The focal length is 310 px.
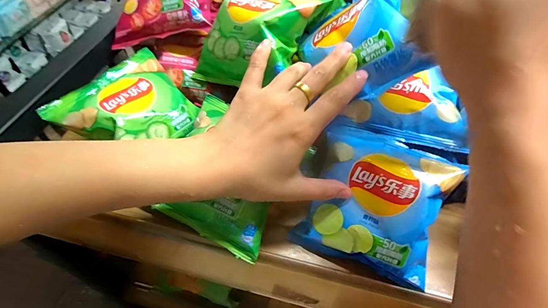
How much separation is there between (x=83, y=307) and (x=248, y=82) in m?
1.422

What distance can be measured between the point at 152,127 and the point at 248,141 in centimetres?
13.4

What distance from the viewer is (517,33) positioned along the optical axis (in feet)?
0.463

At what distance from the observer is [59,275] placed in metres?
1.240

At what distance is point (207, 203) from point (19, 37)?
1.263 meters

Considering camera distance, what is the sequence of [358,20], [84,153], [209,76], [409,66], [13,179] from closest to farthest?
1. [13,179]
2. [84,153]
3. [409,66]
4. [358,20]
5. [209,76]

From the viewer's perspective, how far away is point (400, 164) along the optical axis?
0.261 meters

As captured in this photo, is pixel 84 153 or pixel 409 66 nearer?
pixel 84 153

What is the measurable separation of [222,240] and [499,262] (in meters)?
0.202

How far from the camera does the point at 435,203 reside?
254 mm

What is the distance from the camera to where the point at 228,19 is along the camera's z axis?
320mm

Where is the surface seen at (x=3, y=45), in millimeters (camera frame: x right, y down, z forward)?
(-912, -365, 1053)

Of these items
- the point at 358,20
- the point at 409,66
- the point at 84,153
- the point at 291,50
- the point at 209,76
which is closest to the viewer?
the point at 84,153

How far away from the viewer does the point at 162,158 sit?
0.737 ft

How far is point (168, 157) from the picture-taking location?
22.5cm

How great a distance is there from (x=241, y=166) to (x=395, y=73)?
0.147 m

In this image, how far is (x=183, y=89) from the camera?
0.363 meters

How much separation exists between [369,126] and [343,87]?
0.065 m

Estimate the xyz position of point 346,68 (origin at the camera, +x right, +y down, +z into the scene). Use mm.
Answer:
(63, -74, 268)

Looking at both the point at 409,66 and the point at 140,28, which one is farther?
the point at 140,28

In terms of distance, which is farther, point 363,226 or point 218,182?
point 363,226

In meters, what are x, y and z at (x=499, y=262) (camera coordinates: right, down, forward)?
(0.117, 0.056, 0.161)

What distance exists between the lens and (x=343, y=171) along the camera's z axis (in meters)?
0.273
